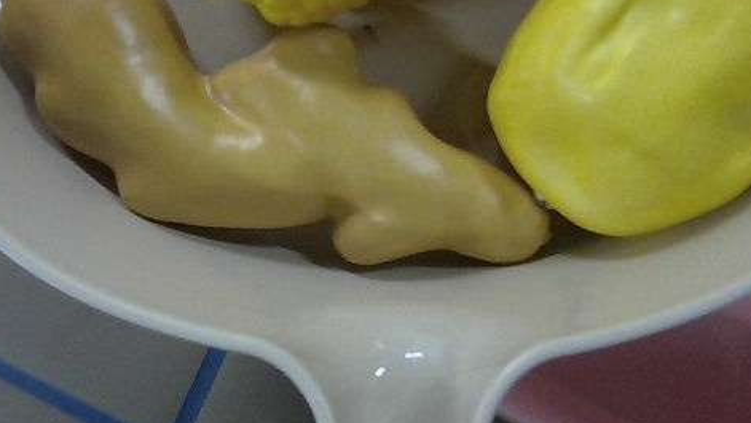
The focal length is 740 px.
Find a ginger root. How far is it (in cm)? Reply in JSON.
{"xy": [279, 141], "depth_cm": 15.4}
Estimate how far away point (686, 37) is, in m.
0.132
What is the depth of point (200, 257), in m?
0.159
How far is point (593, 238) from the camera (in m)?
0.160
